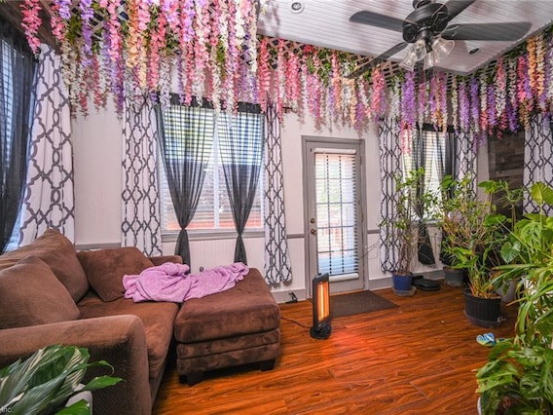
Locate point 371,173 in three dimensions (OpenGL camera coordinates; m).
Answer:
(1.45, 0.51, -3.39)

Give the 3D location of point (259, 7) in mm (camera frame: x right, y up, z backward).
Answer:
(-132, 1679, -1946)

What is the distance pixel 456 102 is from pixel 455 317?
9.84 ft

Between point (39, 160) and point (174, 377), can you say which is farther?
point (39, 160)

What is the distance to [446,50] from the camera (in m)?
1.85

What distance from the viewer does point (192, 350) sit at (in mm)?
1617

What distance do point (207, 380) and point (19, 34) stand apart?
10.2ft

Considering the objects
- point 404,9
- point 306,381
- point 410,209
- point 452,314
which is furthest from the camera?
point 410,209

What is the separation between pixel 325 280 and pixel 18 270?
2055 millimetres

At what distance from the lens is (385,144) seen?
131 inches

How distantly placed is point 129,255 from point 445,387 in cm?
273

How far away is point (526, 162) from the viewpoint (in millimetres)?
3383

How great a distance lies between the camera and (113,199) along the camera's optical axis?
2707mm

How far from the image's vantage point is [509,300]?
2666 millimetres

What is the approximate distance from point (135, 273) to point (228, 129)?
1.87 m

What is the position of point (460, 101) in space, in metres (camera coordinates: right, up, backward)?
(2.81, 1.61, -3.34)

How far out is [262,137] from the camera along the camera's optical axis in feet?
9.81

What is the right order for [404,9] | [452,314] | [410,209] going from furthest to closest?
[410,209] → [452,314] → [404,9]

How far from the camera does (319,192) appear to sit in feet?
10.7

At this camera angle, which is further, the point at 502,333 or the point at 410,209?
the point at 410,209

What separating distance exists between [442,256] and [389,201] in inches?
50.6

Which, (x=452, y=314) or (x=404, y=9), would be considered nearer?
(x=404, y=9)

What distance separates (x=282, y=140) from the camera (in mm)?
3113
